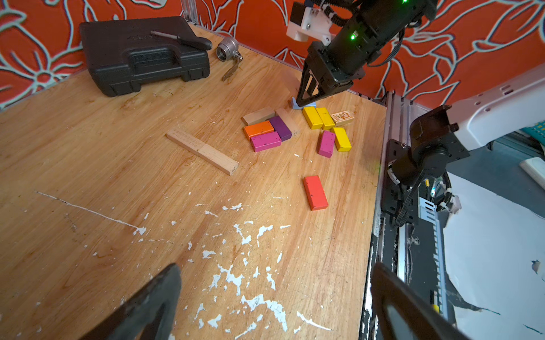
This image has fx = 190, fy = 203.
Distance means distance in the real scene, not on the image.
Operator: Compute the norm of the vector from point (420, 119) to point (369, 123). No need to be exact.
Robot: ~17 cm
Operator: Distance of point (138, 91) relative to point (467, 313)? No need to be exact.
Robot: Estimated: 73 cm.
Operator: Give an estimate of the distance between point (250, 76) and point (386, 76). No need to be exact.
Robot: My estimate is 42 cm.
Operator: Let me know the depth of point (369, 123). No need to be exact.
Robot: Around 51 cm.
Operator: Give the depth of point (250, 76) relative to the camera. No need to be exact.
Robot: 54 cm or so.
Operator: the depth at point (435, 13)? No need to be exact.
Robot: Point (435, 13) sits about 23 cm away.
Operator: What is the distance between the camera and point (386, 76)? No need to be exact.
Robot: 60 cm, roughly.
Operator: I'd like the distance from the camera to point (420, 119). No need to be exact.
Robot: 35 cm.
